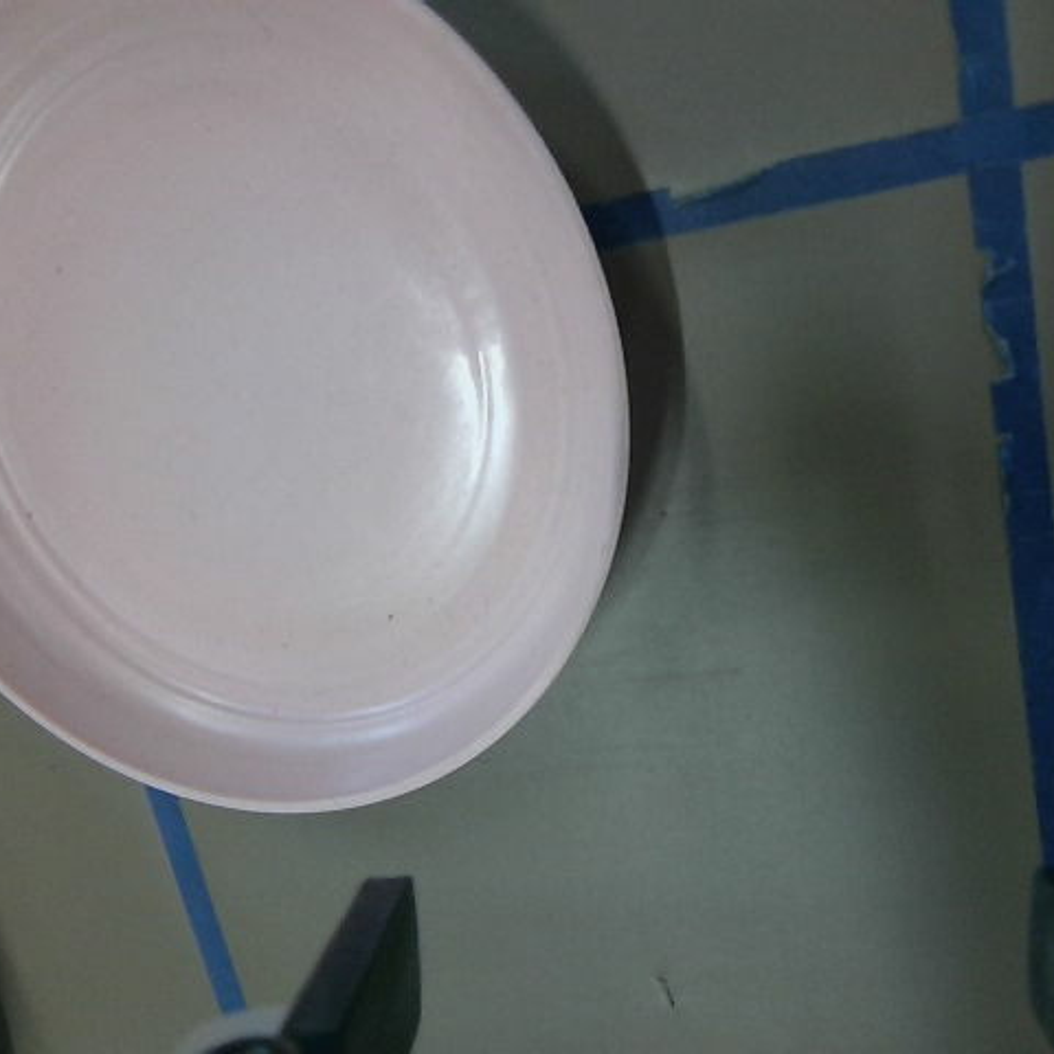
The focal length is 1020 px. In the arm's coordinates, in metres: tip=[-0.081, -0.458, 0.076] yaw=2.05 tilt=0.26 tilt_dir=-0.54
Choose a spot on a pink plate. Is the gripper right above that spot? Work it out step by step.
Pink plate: at (277, 400)
Where the gripper would land: (773, 686)
Error right in the image ≈ -0.120 m
Error up in the image ≈ 0.067 m
Image right, in the arm's axes = (cos(yaw), sin(yaw)) = (cos(2.05), sin(2.05)) = (-0.461, 0.887)
Image up, in the arm's axes = (-sin(yaw), cos(yaw)) = (-0.887, -0.461)
Move = error right · image right + error up · image up = -0.120 · (-0.461, 0.887) + 0.067 · (-0.887, -0.461) = (-0.004, -0.137) m
Goal = tip + move = (-0.081, -0.458) + (-0.004, -0.137) = (-0.085, -0.595) m
Length of the move = √((-0.004)² + (-0.137)²) = 0.137 m
Lined up (within 0.02 m)? 0.137 ≥ 0.02, so no
